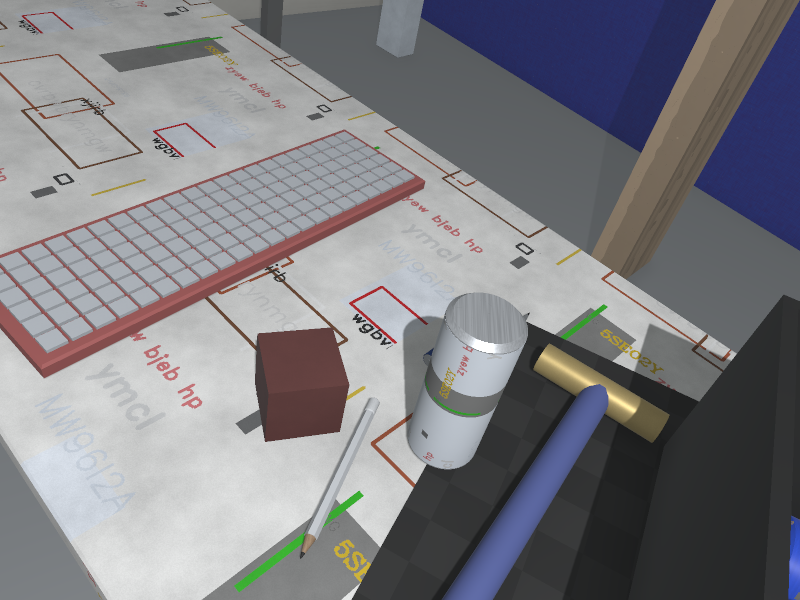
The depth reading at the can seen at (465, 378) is 40.8 centimetres.
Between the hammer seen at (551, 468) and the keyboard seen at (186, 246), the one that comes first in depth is the hammer.
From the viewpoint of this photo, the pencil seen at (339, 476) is 45.0 centimetres away.
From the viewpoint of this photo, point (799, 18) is 220.4 centimetres away.
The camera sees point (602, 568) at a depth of 44.5 centimetres.
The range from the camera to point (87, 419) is 45.6 centimetres.
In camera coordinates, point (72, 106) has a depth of 74.0 centimetres.
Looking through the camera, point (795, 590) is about 40.3 centimetres away.
